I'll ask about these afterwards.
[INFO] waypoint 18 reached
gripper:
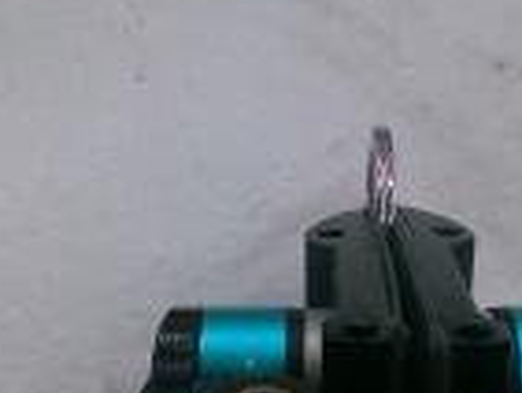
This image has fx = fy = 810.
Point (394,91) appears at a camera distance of 149 millimetres.
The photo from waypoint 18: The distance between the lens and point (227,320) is 88 millimetres.
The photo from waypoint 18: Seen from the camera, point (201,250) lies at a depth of 126 millimetres.
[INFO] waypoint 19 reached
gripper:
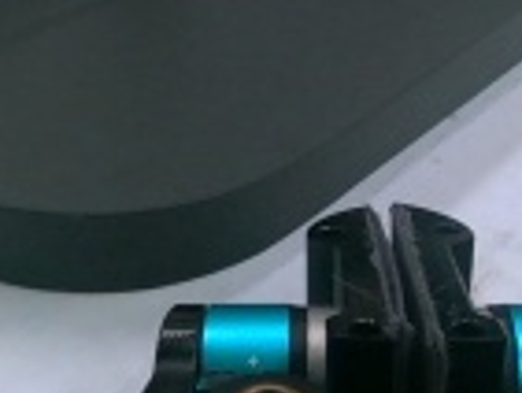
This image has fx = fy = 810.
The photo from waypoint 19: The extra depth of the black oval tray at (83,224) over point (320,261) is 69 millimetres.
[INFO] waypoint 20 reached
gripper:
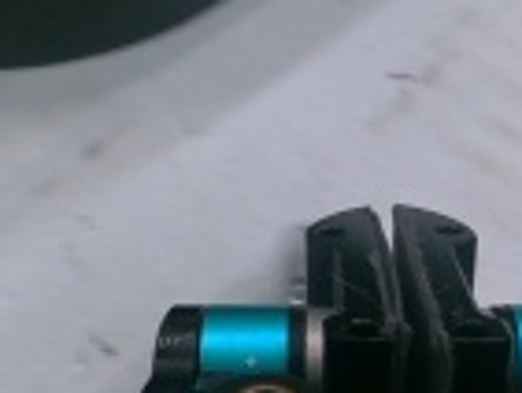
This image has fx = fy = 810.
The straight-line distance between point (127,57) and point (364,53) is 52 millimetres.
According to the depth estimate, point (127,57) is 172 millimetres from the camera.
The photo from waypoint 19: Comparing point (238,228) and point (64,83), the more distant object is point (64,83).
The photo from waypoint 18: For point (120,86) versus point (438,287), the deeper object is point (120,86).
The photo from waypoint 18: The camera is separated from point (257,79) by 148 millimetres.
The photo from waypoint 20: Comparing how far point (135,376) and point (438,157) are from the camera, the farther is point (438,157).
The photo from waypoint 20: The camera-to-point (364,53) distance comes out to 181 millimetres.
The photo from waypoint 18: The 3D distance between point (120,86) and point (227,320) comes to 68 millimetres.
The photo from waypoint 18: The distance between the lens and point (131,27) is 153 millimetres.
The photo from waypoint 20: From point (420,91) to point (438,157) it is 18 millimetres.
